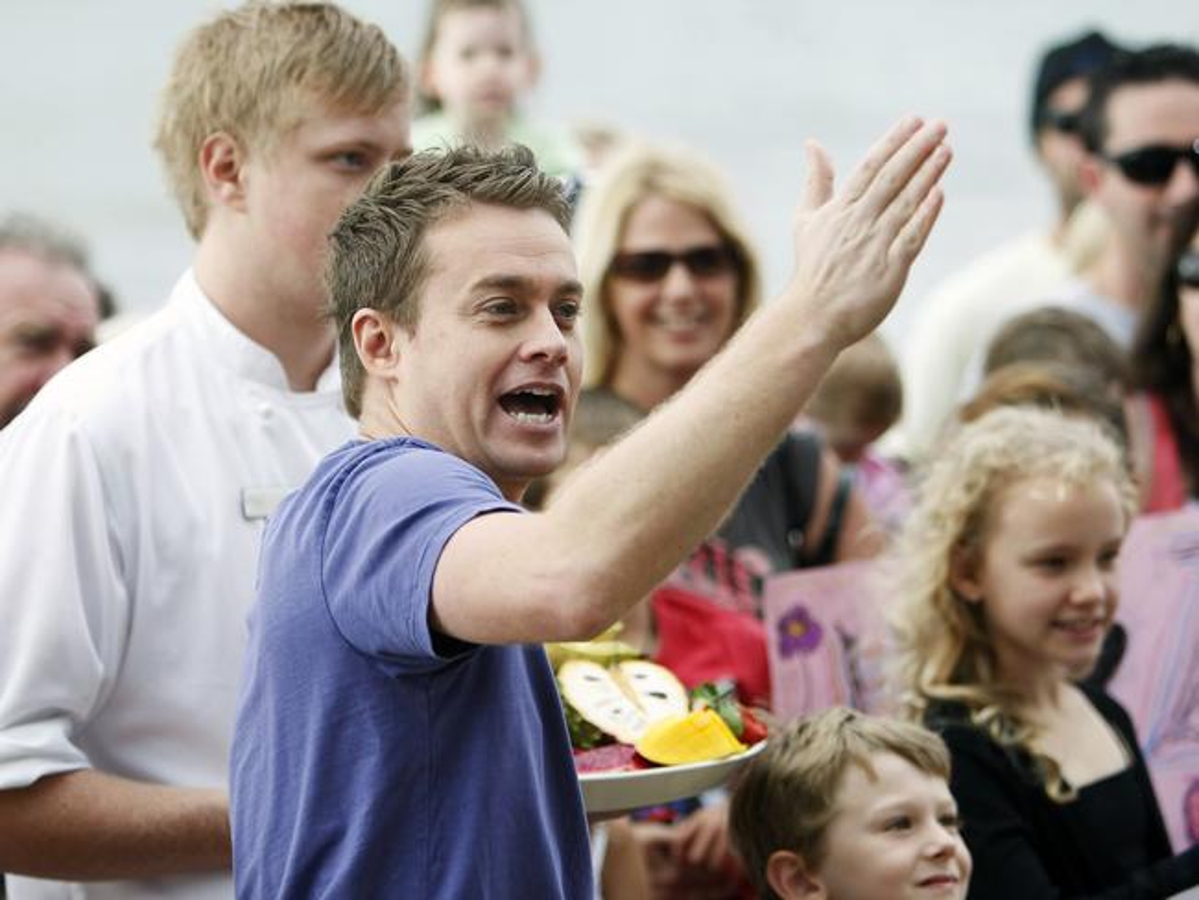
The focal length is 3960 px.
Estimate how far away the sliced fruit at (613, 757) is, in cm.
516.8
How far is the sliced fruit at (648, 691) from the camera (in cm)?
574.6
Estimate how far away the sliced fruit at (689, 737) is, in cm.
511.3
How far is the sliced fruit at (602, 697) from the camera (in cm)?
556.8
